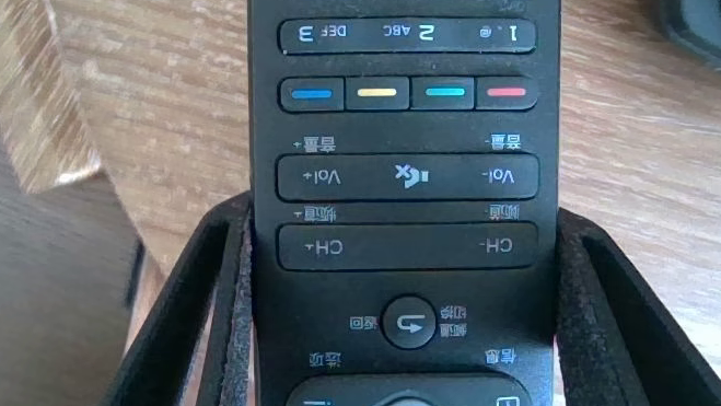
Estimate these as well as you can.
The spot at pixel (120, 32) has a depth from the camera of 7.6 in.
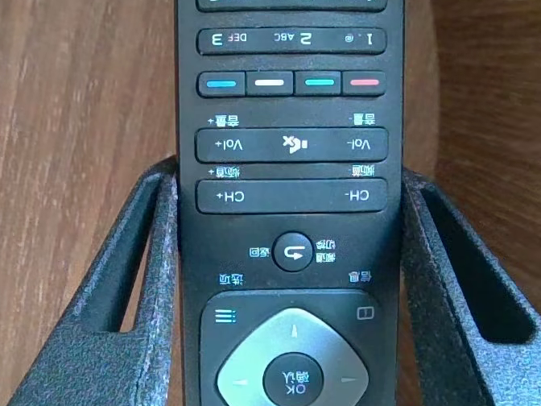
The spot at pixel (392, 15) has a depth from the camera of 4.2 in.
